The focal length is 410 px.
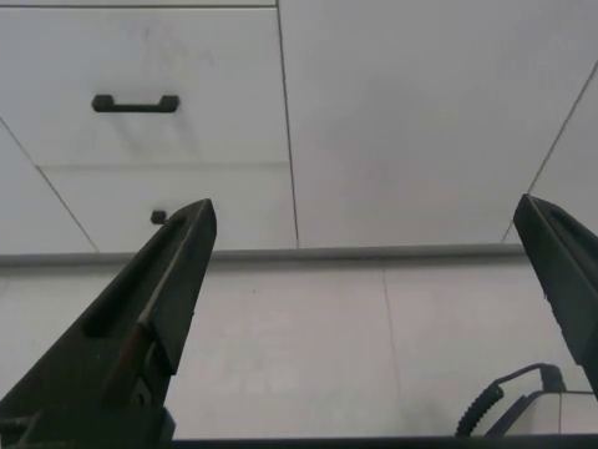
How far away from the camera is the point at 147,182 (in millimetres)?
627

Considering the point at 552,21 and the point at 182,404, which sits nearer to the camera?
the point at 552,21

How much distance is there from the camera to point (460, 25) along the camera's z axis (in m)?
0.441

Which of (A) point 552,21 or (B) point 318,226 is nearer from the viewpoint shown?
(A) point 552,21

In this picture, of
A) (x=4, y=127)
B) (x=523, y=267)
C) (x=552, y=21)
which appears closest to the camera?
(x=552, y=21)

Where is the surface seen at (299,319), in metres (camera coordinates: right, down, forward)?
(0.002, 0.180, 0.764)

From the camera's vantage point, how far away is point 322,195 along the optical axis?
64.1 cm

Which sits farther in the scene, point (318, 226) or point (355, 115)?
point (318, 226)

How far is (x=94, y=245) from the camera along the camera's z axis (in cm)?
74.4

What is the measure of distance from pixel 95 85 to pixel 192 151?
5.39 inches

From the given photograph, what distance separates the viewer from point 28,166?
2.004 feet

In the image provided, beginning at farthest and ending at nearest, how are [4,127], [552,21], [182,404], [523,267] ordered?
1. [523,267]
2. [182,404]
3. [4,127]
4. [552,21]

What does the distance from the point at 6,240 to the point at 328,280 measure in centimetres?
57.4

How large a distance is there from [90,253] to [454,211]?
69.1 cm

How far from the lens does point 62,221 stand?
0.698 meters

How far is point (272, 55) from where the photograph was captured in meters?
0.474

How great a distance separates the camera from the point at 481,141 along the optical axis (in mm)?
561

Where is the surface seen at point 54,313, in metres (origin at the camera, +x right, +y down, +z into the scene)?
(-0.458, 0.168, 0.797)

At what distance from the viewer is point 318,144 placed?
566mm

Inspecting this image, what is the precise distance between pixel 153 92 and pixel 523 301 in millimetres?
752

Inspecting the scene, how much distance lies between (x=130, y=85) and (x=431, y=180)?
0.433 meters

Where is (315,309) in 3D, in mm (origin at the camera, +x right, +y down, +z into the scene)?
(33, 164, 776)

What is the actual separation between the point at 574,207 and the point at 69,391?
0.785m
